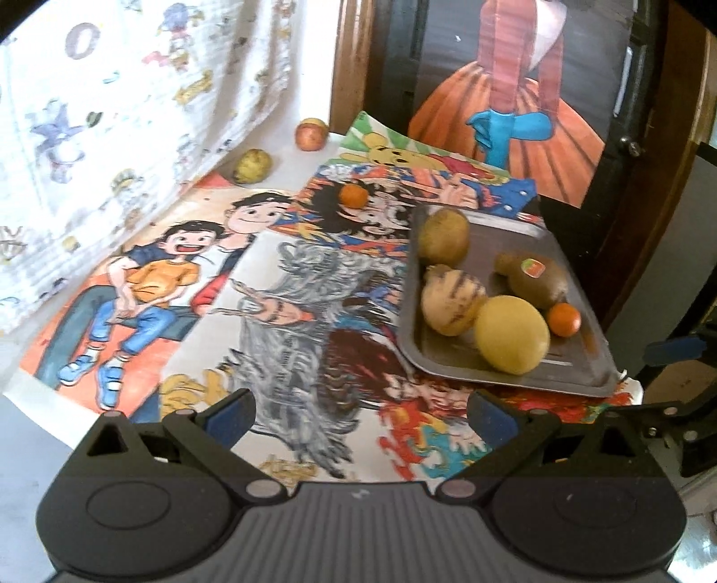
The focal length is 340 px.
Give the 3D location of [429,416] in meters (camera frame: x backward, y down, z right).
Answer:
(-0.210, 0.070, 0.046)

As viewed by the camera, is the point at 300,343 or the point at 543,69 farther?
the point at 543,69

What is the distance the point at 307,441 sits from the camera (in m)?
0.17

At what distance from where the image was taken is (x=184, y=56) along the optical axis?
239 millimetres

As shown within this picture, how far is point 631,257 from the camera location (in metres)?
0.73

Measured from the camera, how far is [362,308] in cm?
27.2

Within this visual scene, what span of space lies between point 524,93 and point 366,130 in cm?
48.6

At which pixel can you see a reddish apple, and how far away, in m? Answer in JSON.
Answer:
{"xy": [310, 133], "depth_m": 0.584}

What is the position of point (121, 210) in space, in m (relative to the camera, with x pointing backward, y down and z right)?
(-0.246, -0.096, -0.230)

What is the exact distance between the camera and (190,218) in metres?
0.36

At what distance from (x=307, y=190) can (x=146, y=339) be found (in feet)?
1.05

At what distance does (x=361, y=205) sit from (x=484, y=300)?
241mm

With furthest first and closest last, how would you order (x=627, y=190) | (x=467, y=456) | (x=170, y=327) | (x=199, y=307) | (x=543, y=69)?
(x=627, y=190) > (x=543, y=69) > (x=199, y=307) > (x=170, y=327) > (x=467, y=456)

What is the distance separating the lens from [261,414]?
0.18 meters

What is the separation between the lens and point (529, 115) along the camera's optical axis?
0.73m

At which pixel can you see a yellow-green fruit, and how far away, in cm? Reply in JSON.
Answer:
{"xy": [253, 166], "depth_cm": 43.7}

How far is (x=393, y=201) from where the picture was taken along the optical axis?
1.517 feet

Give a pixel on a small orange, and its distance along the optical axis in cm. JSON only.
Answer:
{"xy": [354, 196], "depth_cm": 41.2}

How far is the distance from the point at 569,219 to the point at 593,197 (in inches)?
4.51

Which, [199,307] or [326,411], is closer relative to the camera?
[326,411]
